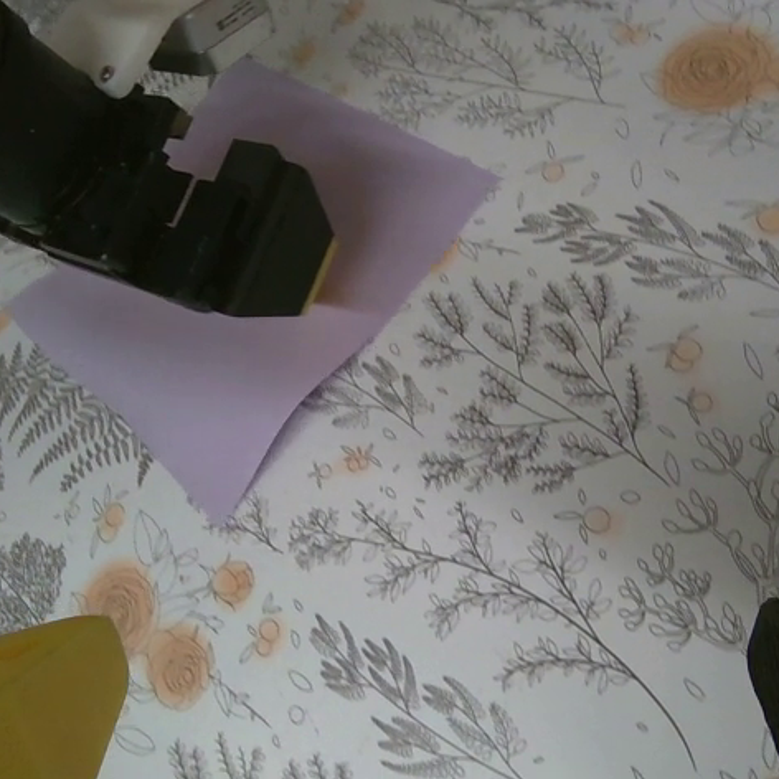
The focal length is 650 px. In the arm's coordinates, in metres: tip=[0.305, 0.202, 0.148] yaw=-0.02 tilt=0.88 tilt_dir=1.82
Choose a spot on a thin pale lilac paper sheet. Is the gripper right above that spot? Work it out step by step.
Thin pale lilac paper sheet: pixel (205, 387)
Where the gripper would land: (567, 652)
Gap right in the image ≈ -0.152 m
Gap up in the image ≈ 0.118 m
Image right, in the arm's axes = (cos(yaw), sin(yaw)) = (cos(-0.02), sin(-0.02)) = (1.000, -0.020)
Image up, in the arm's axes = (-sin(yaw), cos(yaw)) = (0.020, 1.000)
Move = gap right × image right + gap up × image up = -0.152 × (1.000, -0.020) + 0.118 × (0.020, 1.000) = (-0.150, 0.121) m
Target = tip + move = (0.305, 0.202) + (-0.150, 0.121) = (0.155, 0.323) m
Distance to move = √((-0.150)² + 0.121²) = 0.193 m
Lined up (within 0.02 m)? 0.193 ≥ 0.02, so no
